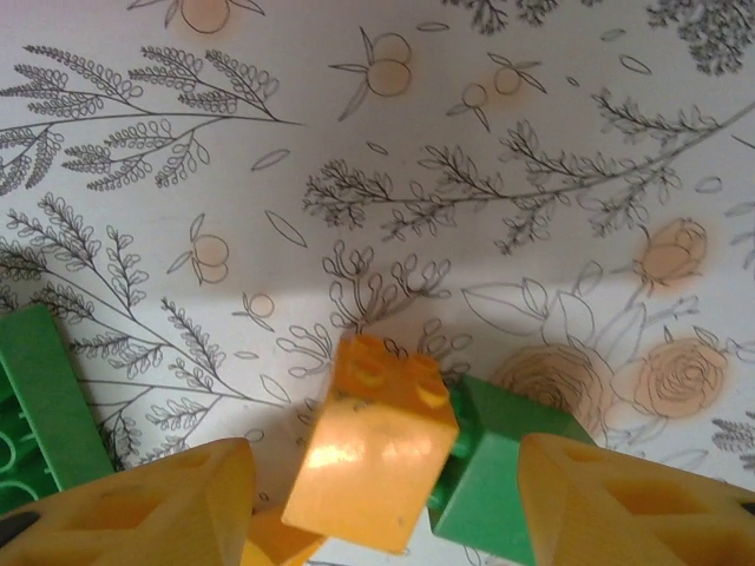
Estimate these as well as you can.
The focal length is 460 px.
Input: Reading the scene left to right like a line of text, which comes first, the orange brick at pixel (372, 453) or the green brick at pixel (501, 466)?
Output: the orange brick
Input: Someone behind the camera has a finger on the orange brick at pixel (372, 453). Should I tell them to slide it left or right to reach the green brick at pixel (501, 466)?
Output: right
